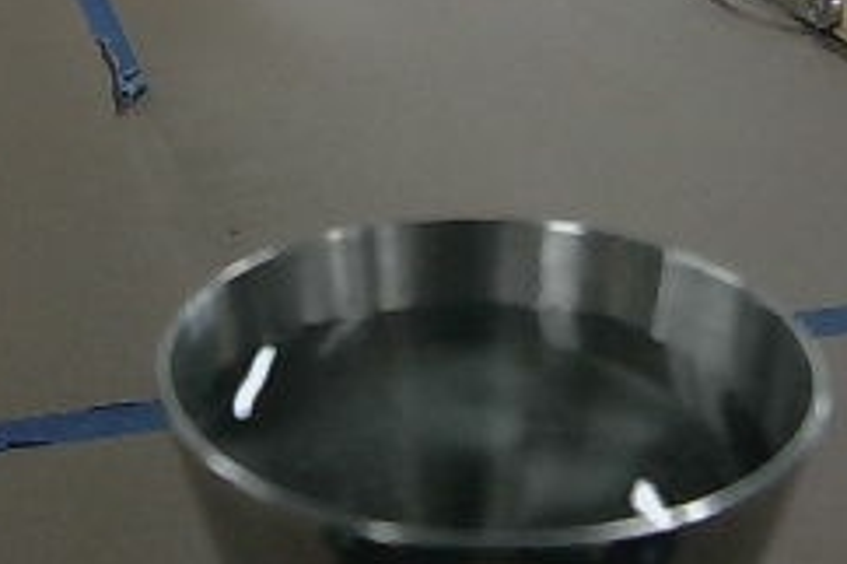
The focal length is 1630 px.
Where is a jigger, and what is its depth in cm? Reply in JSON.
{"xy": [491, 453], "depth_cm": 13.6}
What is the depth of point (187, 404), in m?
0.121
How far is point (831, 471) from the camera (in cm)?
31.3
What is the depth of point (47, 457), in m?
0.310
